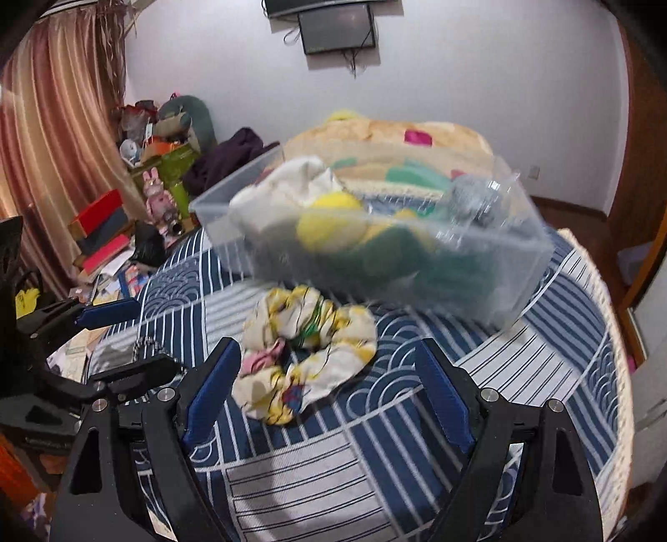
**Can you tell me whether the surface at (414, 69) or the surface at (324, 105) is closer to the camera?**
the surface at (414, 69)

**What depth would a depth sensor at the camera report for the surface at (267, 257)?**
approximately 0.188 m

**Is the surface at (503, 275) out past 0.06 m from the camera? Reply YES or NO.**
YES

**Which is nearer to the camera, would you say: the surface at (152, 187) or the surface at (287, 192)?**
the surface at (287, 192)

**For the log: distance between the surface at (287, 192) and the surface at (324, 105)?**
approximately 1.429 m

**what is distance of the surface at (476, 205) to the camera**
approximately 0.125 m

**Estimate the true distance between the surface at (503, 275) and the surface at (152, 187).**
approximately 1.176 m

